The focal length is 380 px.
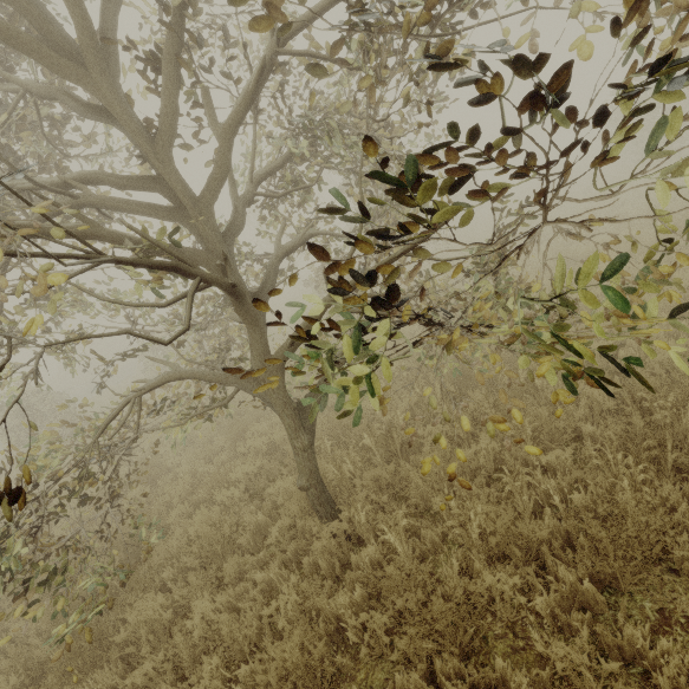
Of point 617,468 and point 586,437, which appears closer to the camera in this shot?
point 617,468

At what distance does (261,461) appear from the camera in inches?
284

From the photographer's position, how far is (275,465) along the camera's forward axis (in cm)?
686

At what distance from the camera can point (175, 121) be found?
3.55 metres

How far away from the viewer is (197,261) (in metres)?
3.86

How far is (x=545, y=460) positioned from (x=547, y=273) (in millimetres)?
7346

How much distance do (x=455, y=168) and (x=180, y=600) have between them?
5.65 m

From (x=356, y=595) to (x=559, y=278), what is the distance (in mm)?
3661

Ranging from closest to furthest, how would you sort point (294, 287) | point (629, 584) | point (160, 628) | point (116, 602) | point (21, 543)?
point (629, 584), point (21, 543), point (160, 628), point (116, 602), point (294, 287)

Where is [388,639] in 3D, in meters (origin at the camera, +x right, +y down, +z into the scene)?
(0.37, 2.55, 3.22)

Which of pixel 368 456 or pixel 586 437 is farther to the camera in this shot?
pixel 368 456

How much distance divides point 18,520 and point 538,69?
584cm

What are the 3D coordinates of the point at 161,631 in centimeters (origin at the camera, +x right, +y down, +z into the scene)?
(-214, 335, 430)

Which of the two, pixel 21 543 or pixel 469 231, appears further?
pixel 469 231

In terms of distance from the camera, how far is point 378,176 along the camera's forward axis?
1.31 meters

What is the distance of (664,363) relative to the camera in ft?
16.4

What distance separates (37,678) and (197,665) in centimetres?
258

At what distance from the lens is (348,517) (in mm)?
4619

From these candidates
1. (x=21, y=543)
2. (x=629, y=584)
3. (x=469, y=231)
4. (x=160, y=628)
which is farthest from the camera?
(x=469, y=231)

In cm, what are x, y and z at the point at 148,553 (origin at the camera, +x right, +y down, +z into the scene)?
(-251, 267, 473)

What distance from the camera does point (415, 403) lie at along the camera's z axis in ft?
23.8

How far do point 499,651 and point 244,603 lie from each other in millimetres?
2863

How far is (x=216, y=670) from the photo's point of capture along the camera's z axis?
3628 mm
